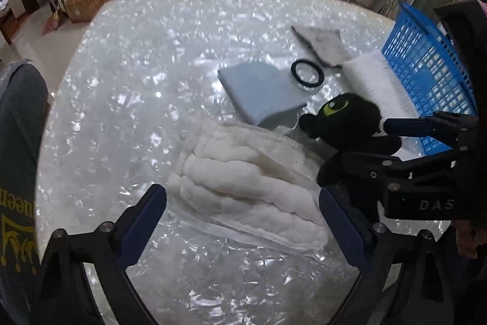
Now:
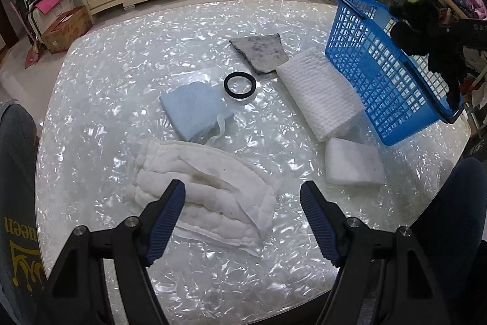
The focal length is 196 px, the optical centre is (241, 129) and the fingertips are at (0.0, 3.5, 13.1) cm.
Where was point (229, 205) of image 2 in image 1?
[305, 204]
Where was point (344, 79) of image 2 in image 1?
[403, 87]
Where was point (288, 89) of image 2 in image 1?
[353, 87]
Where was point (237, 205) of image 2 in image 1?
[314, 204]
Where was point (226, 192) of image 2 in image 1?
[302, 188]
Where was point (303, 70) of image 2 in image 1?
[369, 70]
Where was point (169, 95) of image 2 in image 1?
[230, 70]
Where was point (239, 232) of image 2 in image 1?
[310, 235]
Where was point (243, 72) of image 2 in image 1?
[309, 61]
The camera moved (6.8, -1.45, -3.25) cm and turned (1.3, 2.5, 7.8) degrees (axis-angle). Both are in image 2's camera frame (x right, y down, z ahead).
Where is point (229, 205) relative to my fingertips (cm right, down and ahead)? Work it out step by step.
Match in image 1: (305, 204)
Lens distortion: too large to triangulate
Estimated depth ≈ 18.6 cm
Right of the camera ≈ -1.2 cm
Down from the camera ≈ 7.6 cm
Offset = (right, down, depth) - fingertips = (-1.2, 7.6, 18.6) - (0.0, 3.5, 13.1) = (-1.2, 4.1, 5.5) cm
Is that point where the fingertips would close? no
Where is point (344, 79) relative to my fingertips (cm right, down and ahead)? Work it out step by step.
Match in image 1: (403, 87)
Lens distortion: too large to triangulate
Estimated depth ≈ 25.7 cm
Right of the camera ≈ 15.4 cm
Down from the camera ≈ -7.4 cm
Offset = (right, down, depth) - fingertips = (15.4, -7.4, 25.7) - (0.0, 3.5, 13.1) = (15.4, -10.9, 12.6) cm
Is that point where the fingertips would close? no
